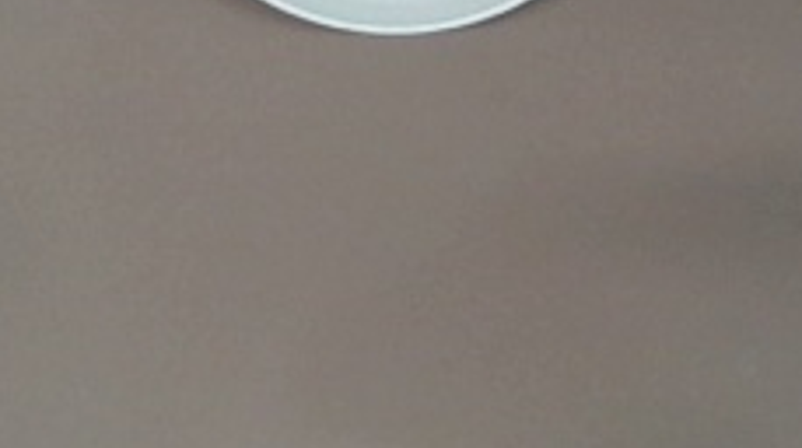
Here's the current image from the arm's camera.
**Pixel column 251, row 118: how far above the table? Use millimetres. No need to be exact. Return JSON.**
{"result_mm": 0}

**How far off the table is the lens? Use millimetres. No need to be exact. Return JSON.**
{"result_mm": 516}

